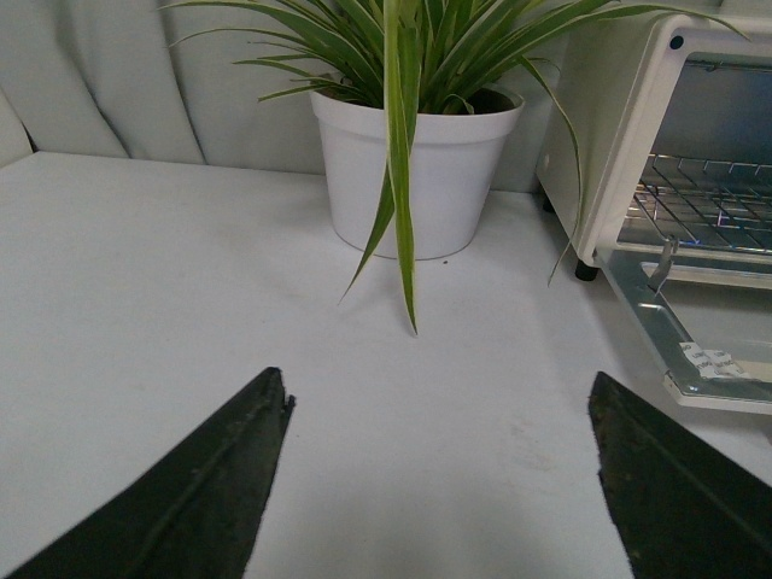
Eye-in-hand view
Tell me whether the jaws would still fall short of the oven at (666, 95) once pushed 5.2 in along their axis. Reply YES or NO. YES
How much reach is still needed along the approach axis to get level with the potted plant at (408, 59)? around 25.8 cm
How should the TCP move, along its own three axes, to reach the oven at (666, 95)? right 17.2 cm, up 2.8 cm and forward 25.3 cm
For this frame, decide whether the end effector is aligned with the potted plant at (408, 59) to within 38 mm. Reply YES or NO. NO
